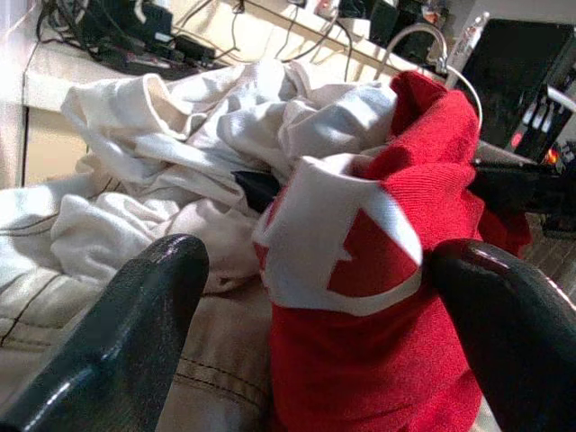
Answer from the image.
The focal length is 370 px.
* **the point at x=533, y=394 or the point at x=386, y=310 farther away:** The point at x=386, y=310.
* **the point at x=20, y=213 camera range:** 0.18 meters.
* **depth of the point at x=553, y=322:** 0.06 meters.
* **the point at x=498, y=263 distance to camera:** 0.08 meters.
